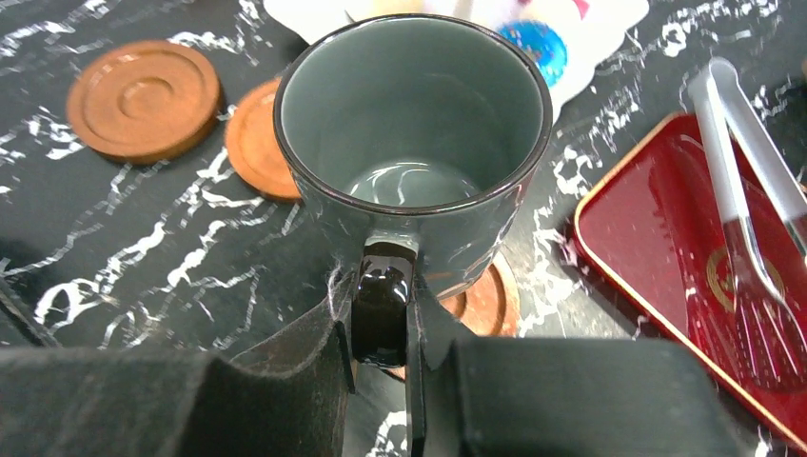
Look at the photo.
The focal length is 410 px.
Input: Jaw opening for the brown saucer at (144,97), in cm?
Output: 10.8 cm.
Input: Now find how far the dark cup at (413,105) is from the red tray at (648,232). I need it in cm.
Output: 22.1 cm.
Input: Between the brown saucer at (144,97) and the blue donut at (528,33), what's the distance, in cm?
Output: 30.4 cm.
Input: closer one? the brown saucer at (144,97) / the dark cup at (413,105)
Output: The dark cup.
